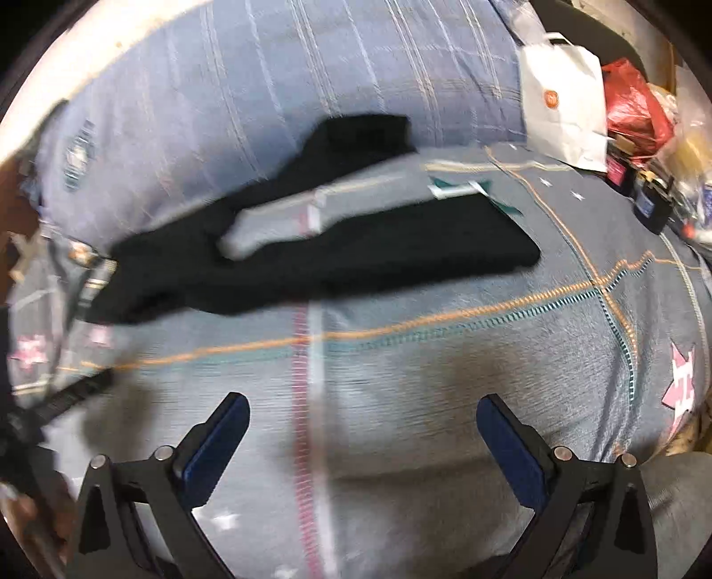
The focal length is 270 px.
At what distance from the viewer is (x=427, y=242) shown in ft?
0.591

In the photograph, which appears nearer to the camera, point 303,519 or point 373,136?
point 303,519

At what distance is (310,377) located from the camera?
0.539 ft

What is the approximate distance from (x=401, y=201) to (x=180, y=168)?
39.5cm

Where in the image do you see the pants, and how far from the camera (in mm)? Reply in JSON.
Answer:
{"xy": [356, 254], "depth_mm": 189}

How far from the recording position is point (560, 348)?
0.143 meters

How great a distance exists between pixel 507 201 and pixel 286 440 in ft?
0.902

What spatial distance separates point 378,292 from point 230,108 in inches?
15.76

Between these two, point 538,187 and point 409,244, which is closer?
point 409,244

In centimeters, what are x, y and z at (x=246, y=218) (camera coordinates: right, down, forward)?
(-13.6, -11.3, 29.5)

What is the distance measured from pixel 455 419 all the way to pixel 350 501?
74 millimetres

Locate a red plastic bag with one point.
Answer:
(637, 103)

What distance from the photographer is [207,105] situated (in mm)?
298

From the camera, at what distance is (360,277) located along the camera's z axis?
178 millimetres

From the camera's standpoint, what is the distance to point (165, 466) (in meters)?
0.056

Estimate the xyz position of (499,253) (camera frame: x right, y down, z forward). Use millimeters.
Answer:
(90, -38, 158)

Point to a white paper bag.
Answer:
(561, 116)

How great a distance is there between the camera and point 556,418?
4.89 inches

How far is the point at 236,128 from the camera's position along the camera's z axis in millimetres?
333

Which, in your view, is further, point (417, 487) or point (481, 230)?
point (481, 230)
